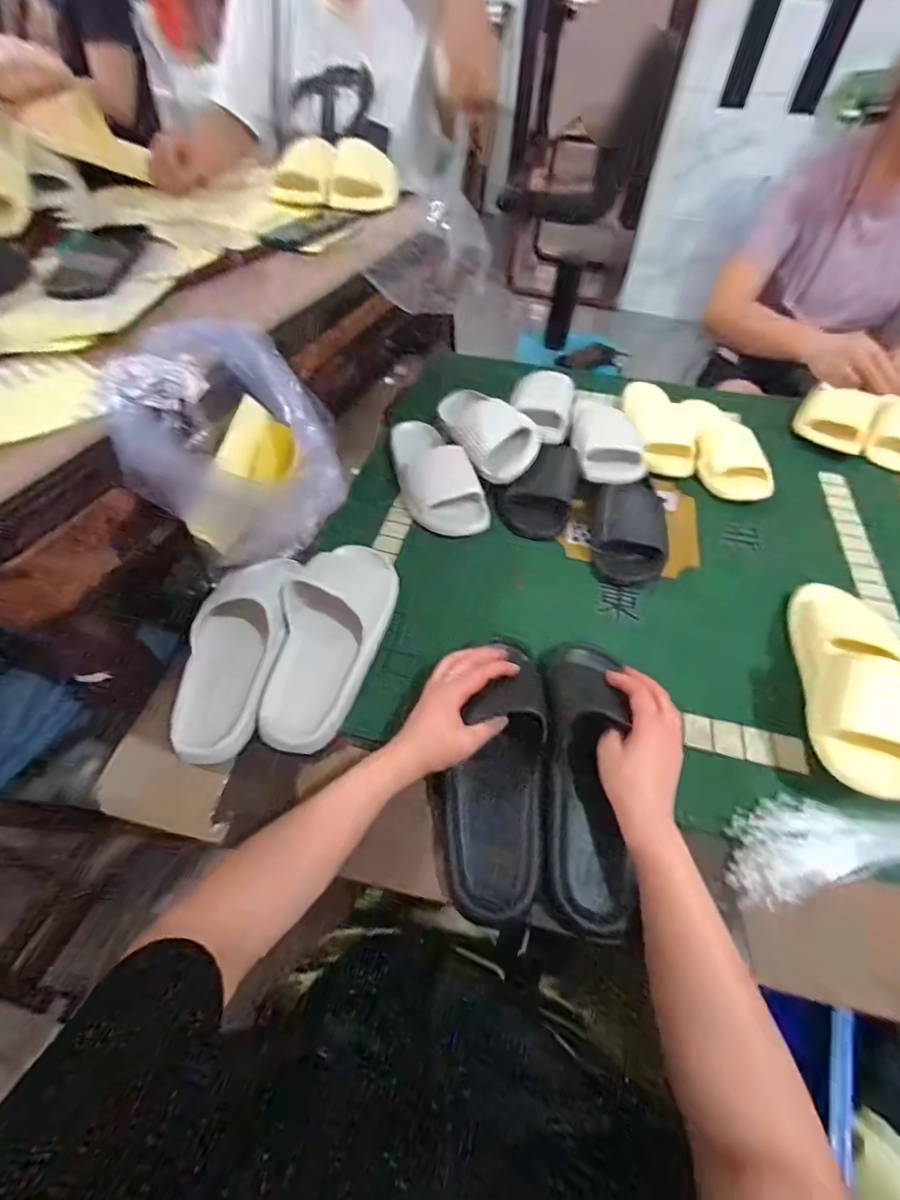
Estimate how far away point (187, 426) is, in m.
0.50
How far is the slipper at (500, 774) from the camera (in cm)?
47.5
